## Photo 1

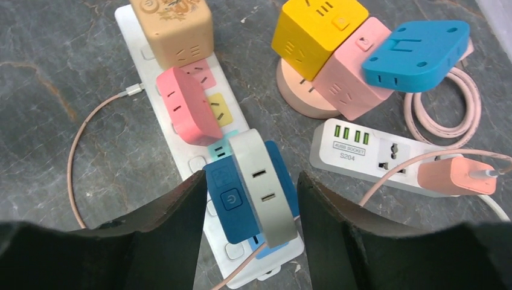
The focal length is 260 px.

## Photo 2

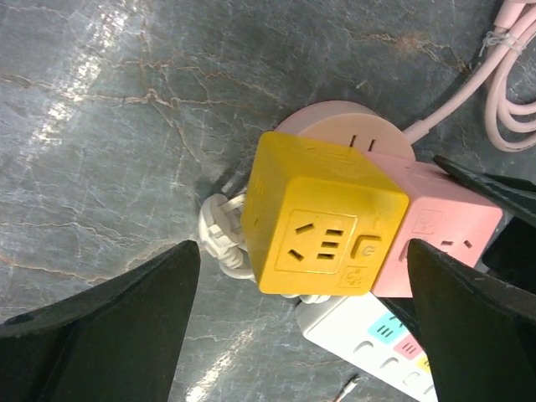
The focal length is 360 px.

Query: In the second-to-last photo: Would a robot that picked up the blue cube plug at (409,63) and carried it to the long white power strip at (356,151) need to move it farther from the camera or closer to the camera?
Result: farther
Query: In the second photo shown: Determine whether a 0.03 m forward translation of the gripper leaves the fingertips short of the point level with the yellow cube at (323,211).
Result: no
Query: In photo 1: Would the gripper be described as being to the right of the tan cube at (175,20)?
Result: yes
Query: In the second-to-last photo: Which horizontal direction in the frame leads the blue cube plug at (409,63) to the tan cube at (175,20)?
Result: left
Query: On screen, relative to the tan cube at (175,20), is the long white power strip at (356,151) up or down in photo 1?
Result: down
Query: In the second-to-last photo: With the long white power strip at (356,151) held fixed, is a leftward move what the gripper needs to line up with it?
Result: no
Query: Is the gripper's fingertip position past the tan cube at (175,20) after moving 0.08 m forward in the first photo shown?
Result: no
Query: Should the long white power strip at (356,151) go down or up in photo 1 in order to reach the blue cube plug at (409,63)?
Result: up
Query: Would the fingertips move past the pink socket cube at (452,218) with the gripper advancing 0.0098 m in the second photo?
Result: no
